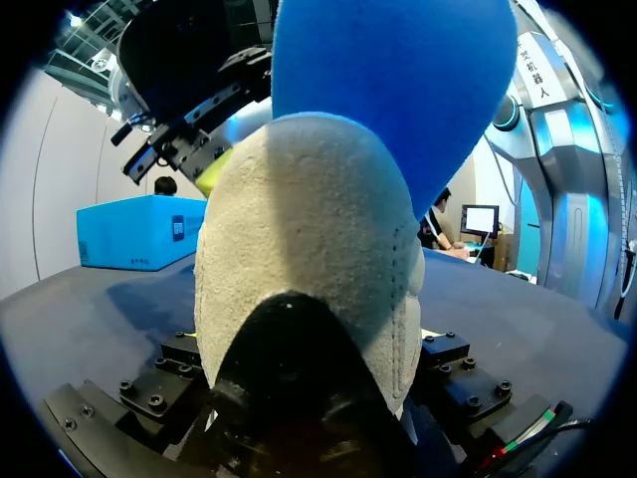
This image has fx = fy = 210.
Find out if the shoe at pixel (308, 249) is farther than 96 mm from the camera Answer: No
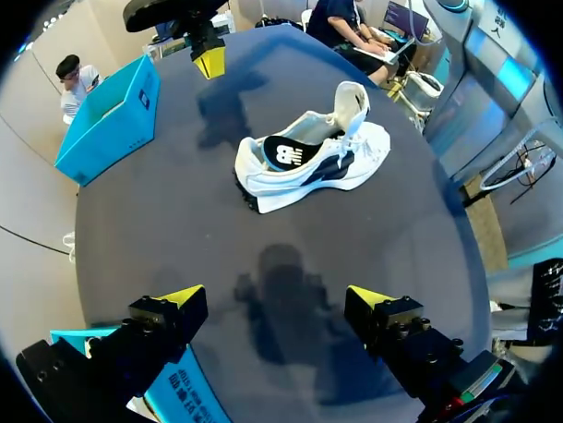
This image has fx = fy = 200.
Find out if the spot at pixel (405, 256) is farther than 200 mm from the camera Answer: Yes
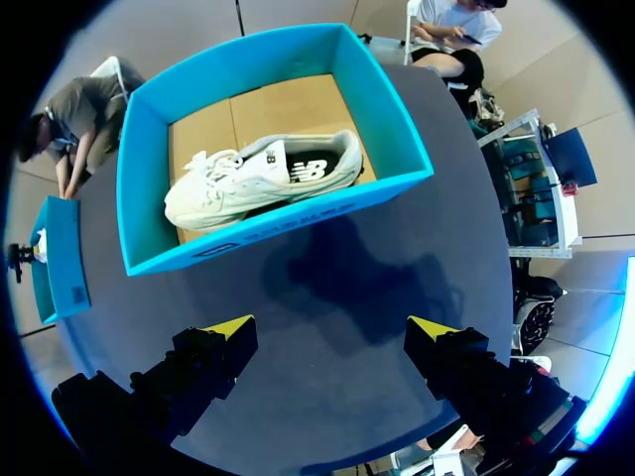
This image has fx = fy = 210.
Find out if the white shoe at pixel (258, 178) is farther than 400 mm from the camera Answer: No
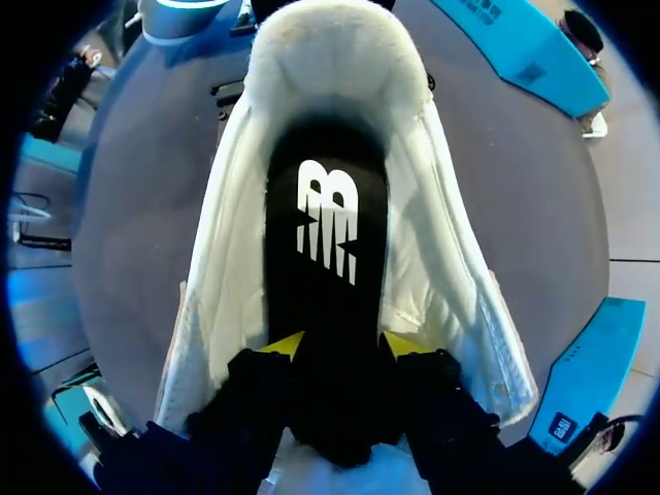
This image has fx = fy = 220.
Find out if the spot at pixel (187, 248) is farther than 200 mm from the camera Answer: No
